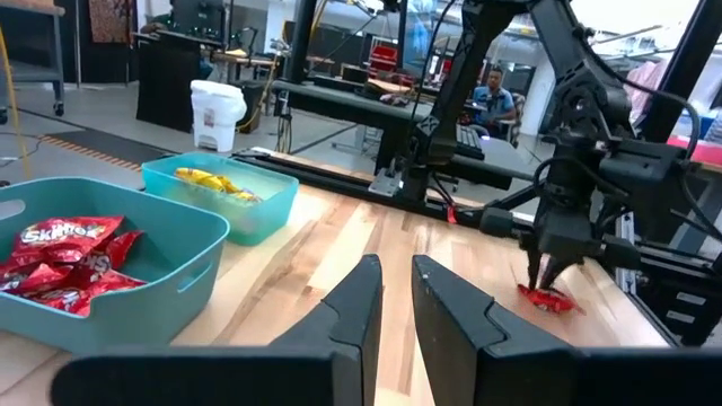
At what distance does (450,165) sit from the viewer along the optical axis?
98.6 centimetres

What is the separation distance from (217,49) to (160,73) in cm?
64.5

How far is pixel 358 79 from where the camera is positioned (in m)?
1.375

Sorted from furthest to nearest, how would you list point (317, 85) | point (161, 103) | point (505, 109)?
point (161, 103), point (505, 109), point (317, 85)

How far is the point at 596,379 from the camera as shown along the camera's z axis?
0.116ft

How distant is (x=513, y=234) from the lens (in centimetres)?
49.0

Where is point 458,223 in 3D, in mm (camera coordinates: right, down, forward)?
(180, 33, 698)

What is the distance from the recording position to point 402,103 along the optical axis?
106.3 cm

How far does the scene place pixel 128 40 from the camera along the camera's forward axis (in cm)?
509.6

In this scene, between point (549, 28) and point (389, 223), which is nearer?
point (549, 28)

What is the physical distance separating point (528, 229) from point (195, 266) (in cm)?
40.5

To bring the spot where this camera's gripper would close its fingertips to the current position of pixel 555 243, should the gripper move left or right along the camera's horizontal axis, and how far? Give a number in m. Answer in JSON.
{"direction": "right", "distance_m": 0.207}

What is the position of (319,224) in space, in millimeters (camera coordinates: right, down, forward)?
(-70, 29, 576)

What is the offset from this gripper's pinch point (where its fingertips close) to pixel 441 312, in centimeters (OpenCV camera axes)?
(0.6, 0.3, -3.4)

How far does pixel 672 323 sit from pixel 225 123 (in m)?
3.645

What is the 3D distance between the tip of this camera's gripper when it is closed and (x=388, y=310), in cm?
31.4

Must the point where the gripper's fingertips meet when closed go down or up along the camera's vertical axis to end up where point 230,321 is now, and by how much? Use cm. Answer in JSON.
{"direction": "down", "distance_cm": 9.0}

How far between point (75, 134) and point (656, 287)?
4.139m

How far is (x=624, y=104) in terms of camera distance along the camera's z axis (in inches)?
16.63

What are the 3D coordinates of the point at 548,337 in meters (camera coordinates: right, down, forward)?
(0.031, 0.022, 0.062)

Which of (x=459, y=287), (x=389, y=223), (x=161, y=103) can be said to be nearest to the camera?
(x=459, y=287)

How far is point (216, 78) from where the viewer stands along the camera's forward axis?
4315 mm

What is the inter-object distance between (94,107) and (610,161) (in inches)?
202.29

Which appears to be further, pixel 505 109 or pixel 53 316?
pixel 505 109

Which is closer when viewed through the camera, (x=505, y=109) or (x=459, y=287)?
(x=459, y=287)

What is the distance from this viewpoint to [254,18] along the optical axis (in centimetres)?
475.5

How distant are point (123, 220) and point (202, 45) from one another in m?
4.048
